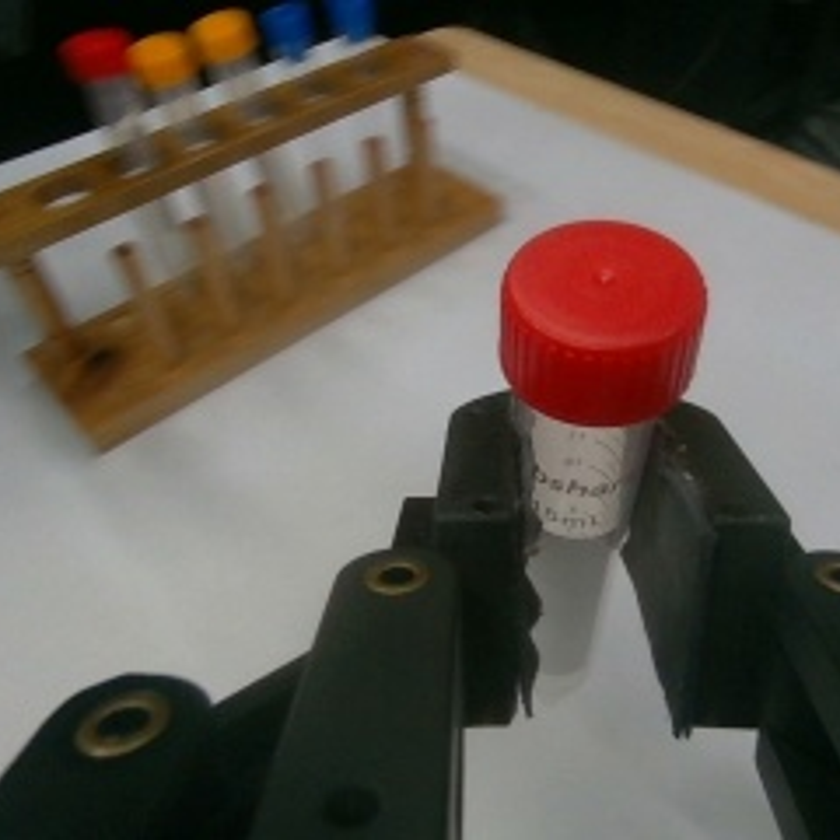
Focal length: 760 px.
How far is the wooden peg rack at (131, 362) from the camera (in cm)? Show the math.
Actual size ≈ 19.8 cm
Edge pixels: (43, 324), (440, 165)
Size in pixels = √((440 − 43)² + (324 − 165)²) = 428 px
Distance from the camera = focal length × actual size / size in pixels = 760 × 19.8 / 428 = 35.2 cm
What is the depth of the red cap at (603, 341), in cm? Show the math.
Actual size ≈ 2.0 cm
Edge pixels: (603, 222), (603, 425)
Size in pixels = 425 − 222 = 203 px
Distance from the camera = focal length × actual size / size in pixels = 760 × 2.0 / 203 = 7.5 cm
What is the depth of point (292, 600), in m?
0.269
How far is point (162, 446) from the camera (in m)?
0.318
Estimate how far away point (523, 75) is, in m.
0.602
